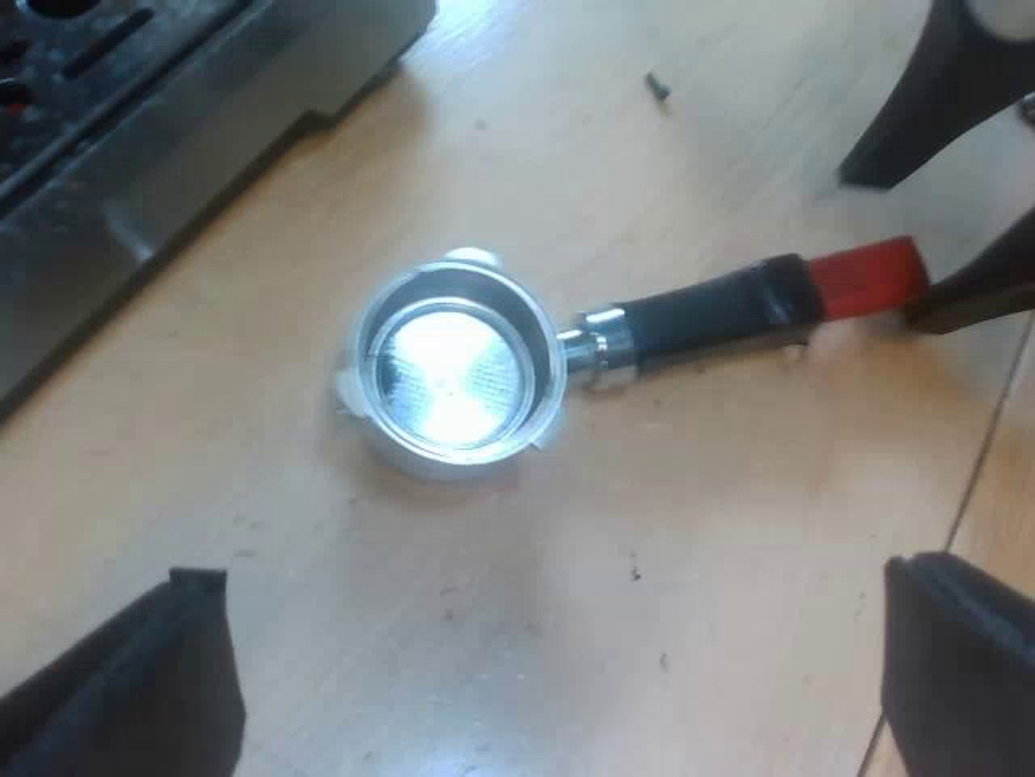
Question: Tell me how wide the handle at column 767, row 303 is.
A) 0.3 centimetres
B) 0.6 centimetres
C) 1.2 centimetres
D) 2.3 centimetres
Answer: D

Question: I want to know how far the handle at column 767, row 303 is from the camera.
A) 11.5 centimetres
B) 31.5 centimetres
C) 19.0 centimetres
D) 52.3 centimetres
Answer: B

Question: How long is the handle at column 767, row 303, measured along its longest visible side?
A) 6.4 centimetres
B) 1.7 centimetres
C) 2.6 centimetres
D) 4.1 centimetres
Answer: A

